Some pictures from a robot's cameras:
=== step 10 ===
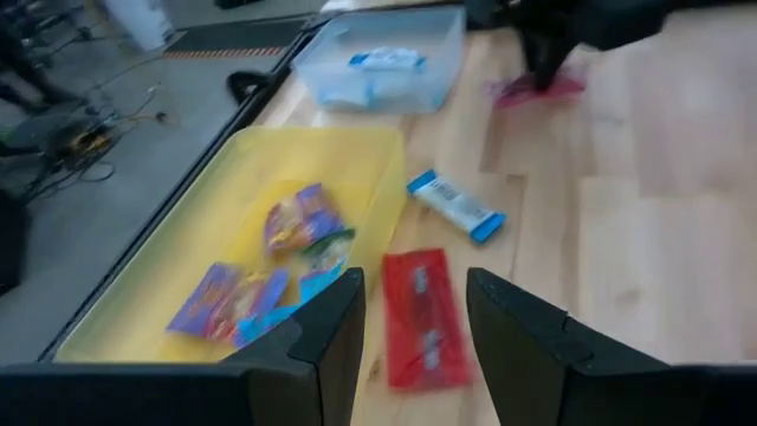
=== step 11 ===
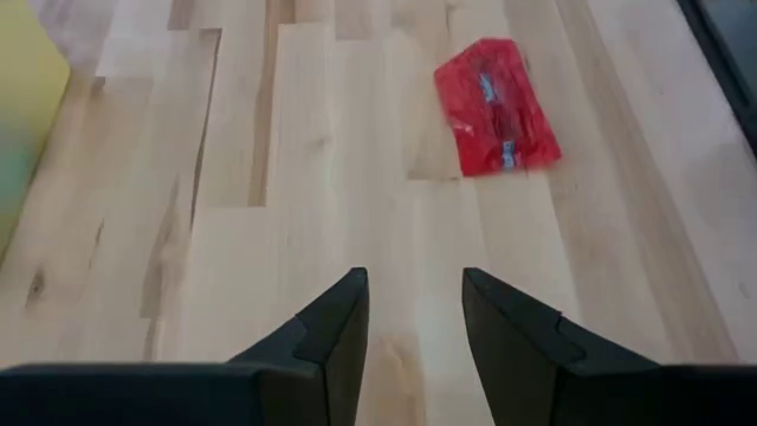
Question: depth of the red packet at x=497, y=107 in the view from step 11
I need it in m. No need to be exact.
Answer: 0.26

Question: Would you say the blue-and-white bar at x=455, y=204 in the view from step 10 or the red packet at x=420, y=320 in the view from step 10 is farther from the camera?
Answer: blue-and-white bar

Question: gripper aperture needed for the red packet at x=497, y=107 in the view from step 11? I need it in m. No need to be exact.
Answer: 0.06

